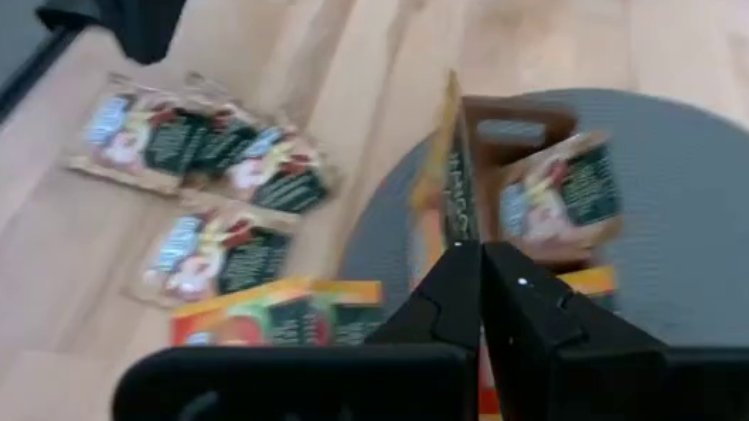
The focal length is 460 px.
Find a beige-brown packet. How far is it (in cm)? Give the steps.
Location: (215, 254)
Edges: (197, 300), (230, 201)
Span in pixels = √((230 − 197)² + (300 − 201)²) = 104 px
Physical span ≈ 5.9 cm
Distance = focal length × physical span ÷ span in pixels = 460 × 5.9 ÷ 104 = 26.1 cm
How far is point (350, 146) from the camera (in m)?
0.303
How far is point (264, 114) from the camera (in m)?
0.309
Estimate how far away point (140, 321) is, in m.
0.233
